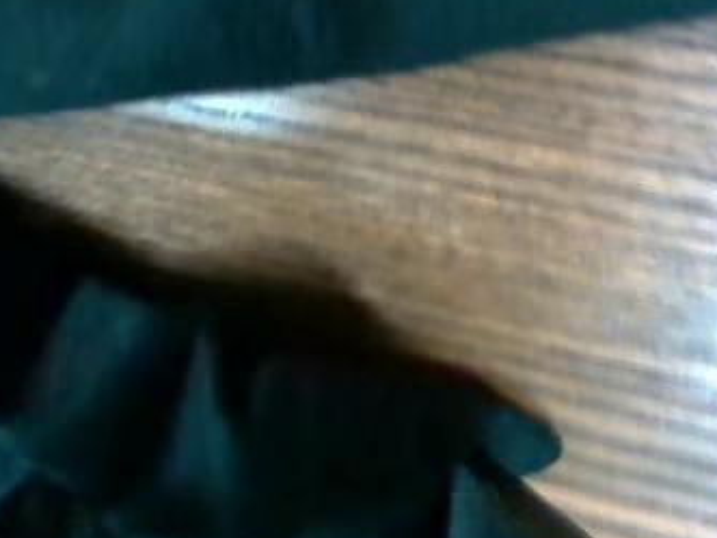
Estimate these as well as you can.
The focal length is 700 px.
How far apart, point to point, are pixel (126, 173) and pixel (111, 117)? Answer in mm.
8
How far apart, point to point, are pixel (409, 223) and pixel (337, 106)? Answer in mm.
17
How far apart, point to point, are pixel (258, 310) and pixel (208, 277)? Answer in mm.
8
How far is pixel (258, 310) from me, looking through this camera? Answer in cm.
9.4
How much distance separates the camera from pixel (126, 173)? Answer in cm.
8.7
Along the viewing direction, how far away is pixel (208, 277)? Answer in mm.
93
